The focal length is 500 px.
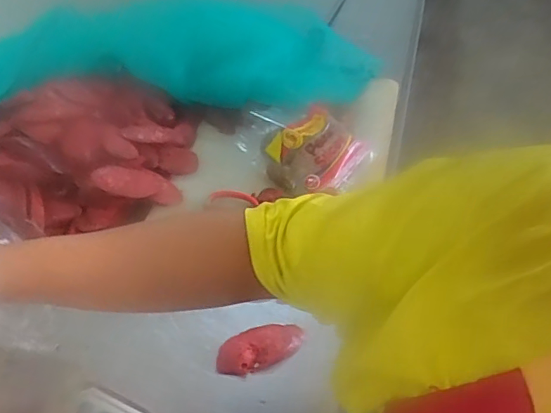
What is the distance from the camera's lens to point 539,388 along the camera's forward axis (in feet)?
0.692

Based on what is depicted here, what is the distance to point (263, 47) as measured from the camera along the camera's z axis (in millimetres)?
1104

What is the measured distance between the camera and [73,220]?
2.136 feet

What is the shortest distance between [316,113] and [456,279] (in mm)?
538

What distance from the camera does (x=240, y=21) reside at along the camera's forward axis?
1039 millimetres

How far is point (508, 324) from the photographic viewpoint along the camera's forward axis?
0.227 metres

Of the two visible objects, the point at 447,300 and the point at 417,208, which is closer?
the point at 447,300

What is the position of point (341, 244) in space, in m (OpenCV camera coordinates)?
(0.042, 0.024, 0.317)

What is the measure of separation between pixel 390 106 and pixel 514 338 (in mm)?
691

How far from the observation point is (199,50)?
1.106m

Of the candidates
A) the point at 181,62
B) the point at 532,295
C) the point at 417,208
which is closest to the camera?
the point at 532,295

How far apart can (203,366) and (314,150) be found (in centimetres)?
32.5

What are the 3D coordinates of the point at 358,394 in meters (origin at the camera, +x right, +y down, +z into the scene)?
(0.053, 0.121, 0.322)

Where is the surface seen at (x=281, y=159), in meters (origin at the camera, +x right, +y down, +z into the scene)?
(0.008, -0.066, 0.704)

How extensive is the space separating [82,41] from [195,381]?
2.648ft

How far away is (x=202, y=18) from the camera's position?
1.032 metres

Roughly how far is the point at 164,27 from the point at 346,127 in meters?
0.494

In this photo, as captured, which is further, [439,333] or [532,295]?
[439,333]

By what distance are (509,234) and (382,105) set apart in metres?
0.659

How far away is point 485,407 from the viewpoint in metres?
0.228

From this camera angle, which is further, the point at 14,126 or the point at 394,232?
the point at 14,126

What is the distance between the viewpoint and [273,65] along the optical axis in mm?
1157

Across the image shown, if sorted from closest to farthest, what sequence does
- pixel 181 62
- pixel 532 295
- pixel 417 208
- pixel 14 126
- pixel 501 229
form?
pixel 532 295 → pixel 501 229 → pixel 417 208 → pixel 14 126 → pixel 181 62
